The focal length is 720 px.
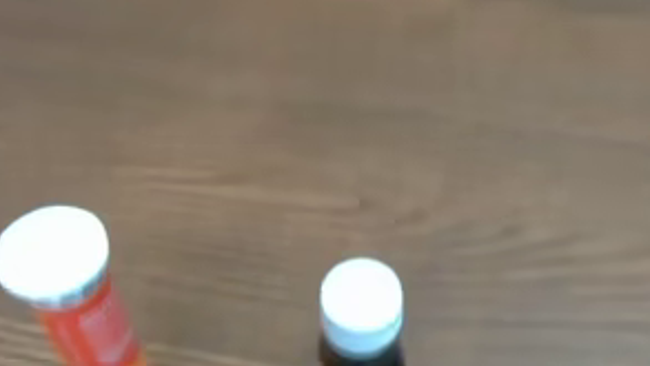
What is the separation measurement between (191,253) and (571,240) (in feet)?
0.712

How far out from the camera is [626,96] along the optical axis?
500 mm

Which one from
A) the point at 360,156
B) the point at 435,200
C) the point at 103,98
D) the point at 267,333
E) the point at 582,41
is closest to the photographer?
the point at 267,333

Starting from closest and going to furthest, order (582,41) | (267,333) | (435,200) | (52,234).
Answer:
(52,234) → (267,333) → (435,200) → (582,41)

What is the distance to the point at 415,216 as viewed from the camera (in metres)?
0.427

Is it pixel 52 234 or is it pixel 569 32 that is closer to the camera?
pixel 52 234

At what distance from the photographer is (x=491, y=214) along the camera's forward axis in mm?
426

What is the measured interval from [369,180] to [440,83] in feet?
0.360

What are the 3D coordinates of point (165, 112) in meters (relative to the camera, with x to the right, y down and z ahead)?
(-0.101, -0.044, 0.500)

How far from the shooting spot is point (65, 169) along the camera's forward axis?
0.464 m

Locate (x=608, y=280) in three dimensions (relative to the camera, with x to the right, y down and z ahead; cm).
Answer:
(16.1, 5.5, 38.7)

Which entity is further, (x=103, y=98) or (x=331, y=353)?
(x=103, y=98)

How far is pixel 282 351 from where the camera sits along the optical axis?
365 mm

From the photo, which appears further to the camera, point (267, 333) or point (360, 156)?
point (360, 156)

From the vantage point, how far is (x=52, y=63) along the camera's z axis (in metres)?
0.539

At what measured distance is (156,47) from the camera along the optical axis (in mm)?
549

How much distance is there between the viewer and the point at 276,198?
441mm

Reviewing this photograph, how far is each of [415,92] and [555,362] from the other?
22.6 centimetres

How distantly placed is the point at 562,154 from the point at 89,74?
0.324 m

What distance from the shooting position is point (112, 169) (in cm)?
46.2

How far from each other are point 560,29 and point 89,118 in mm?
346

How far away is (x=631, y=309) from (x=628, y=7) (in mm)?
299

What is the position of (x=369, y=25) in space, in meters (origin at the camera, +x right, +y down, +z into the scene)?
(0.036, -0.118, 0.564)
